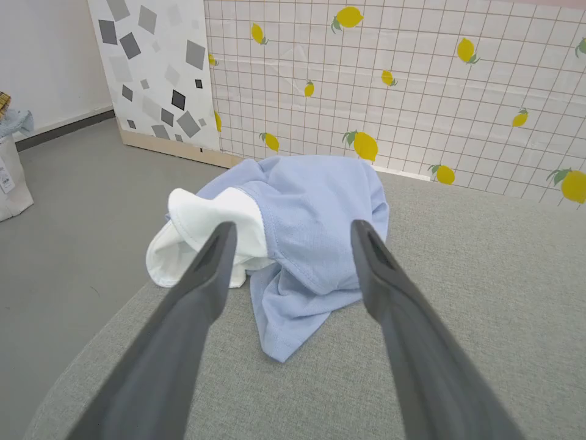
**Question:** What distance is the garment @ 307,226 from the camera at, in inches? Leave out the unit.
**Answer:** 9.6

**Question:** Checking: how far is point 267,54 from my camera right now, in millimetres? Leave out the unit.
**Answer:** 926

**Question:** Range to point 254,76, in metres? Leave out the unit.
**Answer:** 0.983

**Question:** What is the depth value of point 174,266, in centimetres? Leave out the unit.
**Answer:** 29.8

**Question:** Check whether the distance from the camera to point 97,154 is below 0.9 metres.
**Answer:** no

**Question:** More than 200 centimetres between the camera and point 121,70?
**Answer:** no

